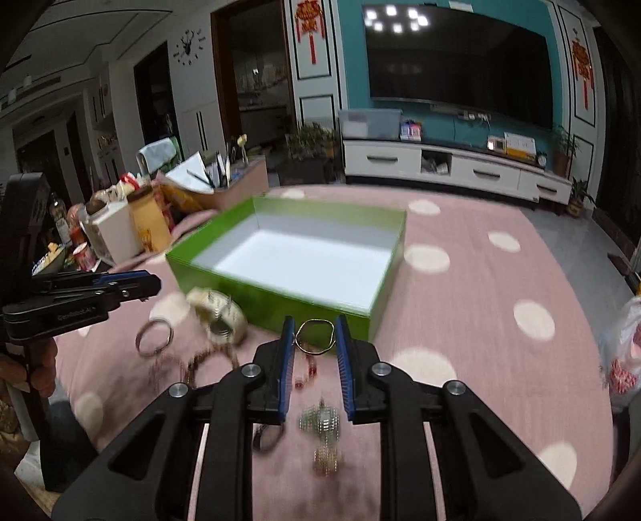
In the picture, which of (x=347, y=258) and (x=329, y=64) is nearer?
(x=347, y=258)

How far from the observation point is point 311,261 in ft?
1.21

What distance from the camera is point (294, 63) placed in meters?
1.70

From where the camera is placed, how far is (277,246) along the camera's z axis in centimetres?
41.1

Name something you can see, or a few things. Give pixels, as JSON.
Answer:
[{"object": "thin gold ring", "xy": [315, 338]}, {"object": "pale watch", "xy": [218, 317]}]

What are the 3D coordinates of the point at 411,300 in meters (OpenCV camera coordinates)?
(0.116, 0.049, 0.285)

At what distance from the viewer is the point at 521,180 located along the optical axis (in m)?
1.34

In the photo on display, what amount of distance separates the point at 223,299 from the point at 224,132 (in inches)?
108.73

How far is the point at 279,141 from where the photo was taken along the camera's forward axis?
3644 millimetres

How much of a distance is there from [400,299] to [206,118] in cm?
298.1

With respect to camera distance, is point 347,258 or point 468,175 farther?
point 468,175

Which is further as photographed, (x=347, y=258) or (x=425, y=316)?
(x=347, y=258)

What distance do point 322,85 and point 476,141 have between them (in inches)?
55.56

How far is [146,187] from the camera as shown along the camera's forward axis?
0.39 m

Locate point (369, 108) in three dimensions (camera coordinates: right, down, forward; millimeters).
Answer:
(451, -1294, 1787)

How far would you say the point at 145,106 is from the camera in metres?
2.55

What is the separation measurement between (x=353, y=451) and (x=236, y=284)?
187 millimetres

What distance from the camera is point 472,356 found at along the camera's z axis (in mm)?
205
